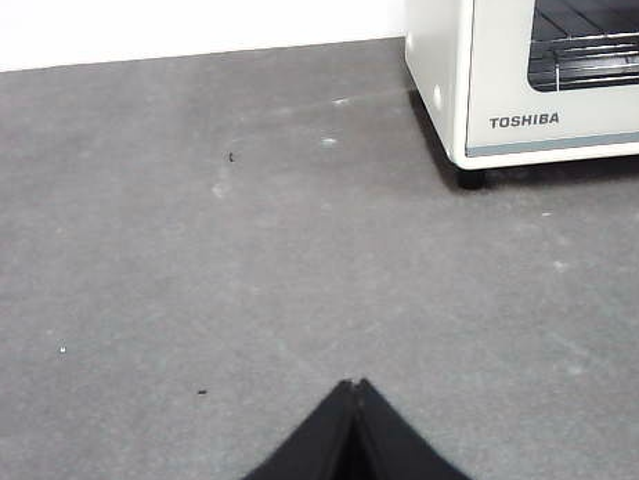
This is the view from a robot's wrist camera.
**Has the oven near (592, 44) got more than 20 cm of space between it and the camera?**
yes

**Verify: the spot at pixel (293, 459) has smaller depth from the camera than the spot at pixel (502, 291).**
yes

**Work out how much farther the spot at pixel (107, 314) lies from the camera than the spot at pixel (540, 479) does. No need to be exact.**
The spot at pixel (107, 314) is farther by 11 cm.

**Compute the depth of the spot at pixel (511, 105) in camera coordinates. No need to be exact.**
Approximately 37 cm.

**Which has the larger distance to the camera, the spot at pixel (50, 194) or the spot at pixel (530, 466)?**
The spot at pixel (50, 194), I'd say.

